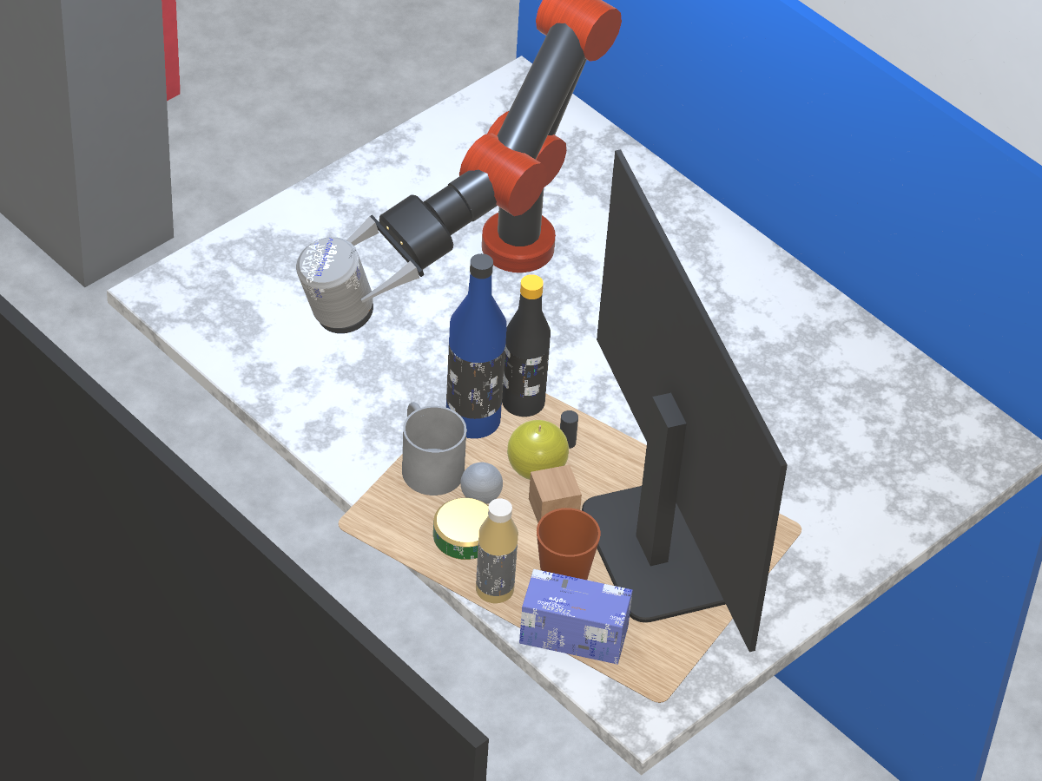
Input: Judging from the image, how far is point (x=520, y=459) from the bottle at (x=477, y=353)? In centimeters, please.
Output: roughly 16 cm
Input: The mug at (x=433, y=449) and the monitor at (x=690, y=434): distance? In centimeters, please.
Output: roughly 46 cm
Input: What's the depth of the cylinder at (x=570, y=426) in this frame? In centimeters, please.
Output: roughly 396 cm
